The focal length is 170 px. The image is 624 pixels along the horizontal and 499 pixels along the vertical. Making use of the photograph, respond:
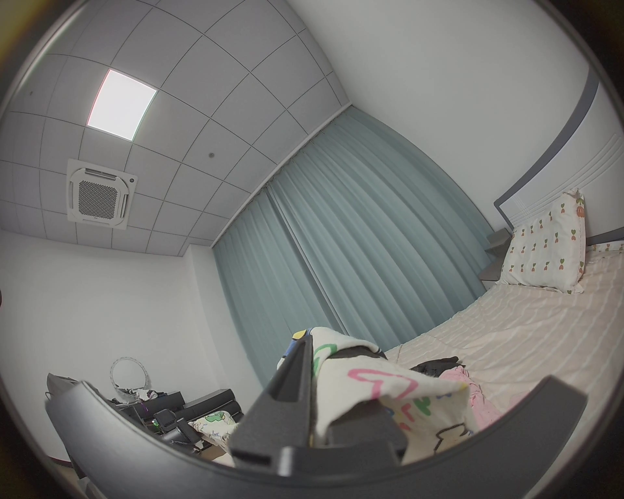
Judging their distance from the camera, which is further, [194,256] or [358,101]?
[194,256]

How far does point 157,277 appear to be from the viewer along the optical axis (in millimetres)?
2110

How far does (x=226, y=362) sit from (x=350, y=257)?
7.064ft

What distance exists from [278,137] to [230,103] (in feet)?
2.43

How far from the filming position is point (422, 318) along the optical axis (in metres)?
1.24

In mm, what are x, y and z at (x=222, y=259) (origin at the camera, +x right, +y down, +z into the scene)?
(-1555, 166, 2724)

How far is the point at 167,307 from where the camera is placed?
2.00 meters

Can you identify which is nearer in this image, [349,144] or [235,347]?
[349,144]

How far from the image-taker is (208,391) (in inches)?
66.71

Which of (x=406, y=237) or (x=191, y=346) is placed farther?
(x=191, y=346)

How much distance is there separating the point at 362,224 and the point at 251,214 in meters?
1.68

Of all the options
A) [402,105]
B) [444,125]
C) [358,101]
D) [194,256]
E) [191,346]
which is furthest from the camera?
[194,256]

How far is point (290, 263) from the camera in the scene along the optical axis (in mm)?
1982

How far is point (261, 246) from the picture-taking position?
7.388 ft

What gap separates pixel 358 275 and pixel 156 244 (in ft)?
9.96

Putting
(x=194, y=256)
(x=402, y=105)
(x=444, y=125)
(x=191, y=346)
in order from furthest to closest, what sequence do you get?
(x=194, y=256)
(x=191, y=346)
(x=402, y=105)
(x=444, y=125)

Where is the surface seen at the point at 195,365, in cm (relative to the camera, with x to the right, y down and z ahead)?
(-166.3, 165.5, 181.0)

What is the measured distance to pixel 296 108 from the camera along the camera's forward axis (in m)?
1.62

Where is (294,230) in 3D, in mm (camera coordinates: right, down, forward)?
(-204, -228, 2001)

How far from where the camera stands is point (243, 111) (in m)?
1.38

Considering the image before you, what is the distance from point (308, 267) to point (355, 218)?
28.35 inches

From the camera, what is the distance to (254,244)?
7.670 ft

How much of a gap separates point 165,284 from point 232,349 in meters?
1.49
